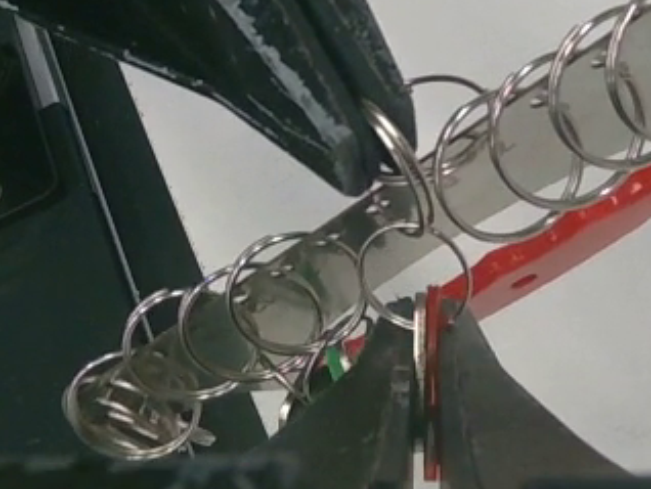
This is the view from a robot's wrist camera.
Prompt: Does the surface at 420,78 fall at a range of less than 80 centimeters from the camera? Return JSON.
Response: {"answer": true}

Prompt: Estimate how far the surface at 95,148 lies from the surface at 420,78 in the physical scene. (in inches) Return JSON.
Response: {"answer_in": 7.0}

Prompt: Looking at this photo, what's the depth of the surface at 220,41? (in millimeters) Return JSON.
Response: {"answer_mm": 118}

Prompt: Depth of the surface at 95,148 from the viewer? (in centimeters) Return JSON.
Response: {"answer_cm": 44.2}

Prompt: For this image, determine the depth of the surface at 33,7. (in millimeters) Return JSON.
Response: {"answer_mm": 138}

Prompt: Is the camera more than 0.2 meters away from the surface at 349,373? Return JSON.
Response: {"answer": false}

